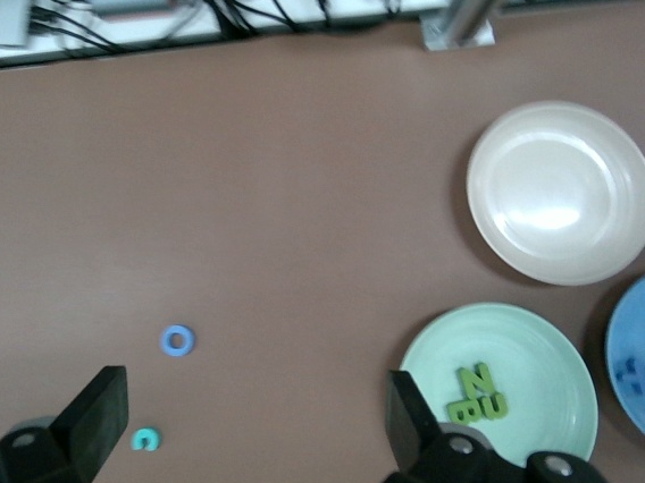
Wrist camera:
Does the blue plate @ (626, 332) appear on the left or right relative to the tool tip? right
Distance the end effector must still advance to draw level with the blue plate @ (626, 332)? 26.8 cm
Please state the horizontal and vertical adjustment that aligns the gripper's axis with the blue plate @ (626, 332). 35.1 cm right and 7.0 cm down
